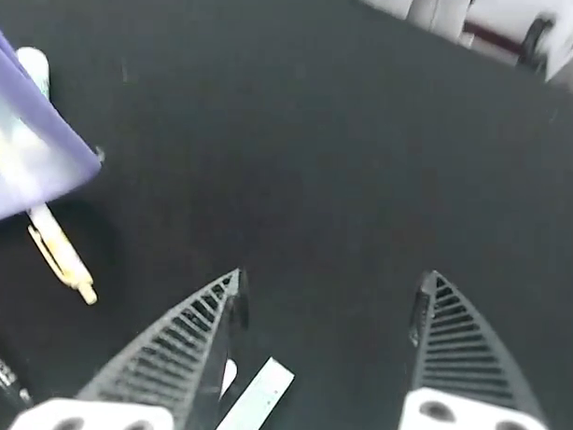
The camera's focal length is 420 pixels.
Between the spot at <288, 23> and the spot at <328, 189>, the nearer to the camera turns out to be the spot at <328, 189>.
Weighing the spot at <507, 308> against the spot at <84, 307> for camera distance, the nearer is the spot at <84, 307>.
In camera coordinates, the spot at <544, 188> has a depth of 33.1 cm.
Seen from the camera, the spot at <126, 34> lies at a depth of 33.2 cm.
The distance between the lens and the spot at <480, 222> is 30.8 cm.
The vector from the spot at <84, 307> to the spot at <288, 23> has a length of 27.8 cm.
